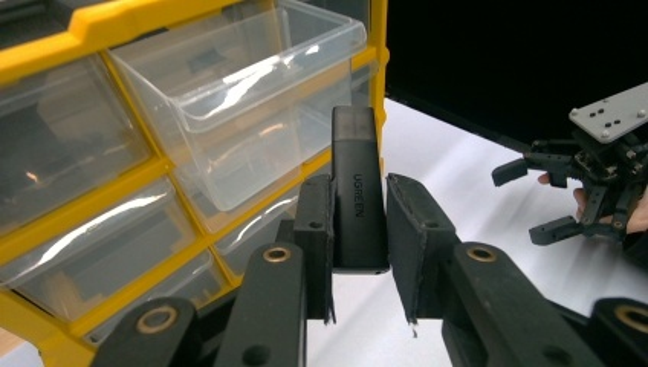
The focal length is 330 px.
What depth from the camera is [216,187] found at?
0.187 meters

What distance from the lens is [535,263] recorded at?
0.393m

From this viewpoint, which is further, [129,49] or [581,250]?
[581,250]

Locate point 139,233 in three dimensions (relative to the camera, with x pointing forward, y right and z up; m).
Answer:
(0.258, -0.145, -0.039)

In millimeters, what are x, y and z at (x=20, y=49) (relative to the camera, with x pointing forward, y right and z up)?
(163, -151, 66)

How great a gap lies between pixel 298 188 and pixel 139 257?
0.165 metres

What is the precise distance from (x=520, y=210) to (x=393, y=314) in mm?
234

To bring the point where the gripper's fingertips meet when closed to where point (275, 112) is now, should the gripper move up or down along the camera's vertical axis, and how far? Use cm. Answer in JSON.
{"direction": "up", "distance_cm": 4.9}

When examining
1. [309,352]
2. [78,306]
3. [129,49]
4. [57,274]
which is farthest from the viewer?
[309,352]

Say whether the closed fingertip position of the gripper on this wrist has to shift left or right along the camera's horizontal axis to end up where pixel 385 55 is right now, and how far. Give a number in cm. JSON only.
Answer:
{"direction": "right", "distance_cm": 5.6}

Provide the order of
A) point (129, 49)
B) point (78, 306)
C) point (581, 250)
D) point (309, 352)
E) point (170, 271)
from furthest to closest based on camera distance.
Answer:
1. point (581, 250)
2. point (309, 352)
3. point (170, 271)
4. point (78, 306)
5. point (129, 49)

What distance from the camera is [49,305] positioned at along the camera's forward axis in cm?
23.3

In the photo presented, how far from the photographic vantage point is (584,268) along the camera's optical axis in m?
0.383

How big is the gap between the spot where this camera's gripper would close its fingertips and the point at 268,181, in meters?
0.110

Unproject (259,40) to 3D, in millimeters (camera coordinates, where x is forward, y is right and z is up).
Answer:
(242, -48, 105)

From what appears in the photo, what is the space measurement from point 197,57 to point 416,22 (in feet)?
4.398

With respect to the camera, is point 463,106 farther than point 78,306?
Yes

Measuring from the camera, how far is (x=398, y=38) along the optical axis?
1.448 meters

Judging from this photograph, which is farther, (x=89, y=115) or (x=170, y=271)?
(x=170, y=271)

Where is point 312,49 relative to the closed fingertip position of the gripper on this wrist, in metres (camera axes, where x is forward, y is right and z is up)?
(0.059, -0.016, 0.077)

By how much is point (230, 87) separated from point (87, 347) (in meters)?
0.255

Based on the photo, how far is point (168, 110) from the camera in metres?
0.149

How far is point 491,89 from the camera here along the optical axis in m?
1.301

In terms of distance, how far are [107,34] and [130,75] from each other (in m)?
0.027

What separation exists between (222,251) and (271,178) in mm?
146

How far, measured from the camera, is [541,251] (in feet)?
1.323

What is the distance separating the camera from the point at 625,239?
35.2 cm
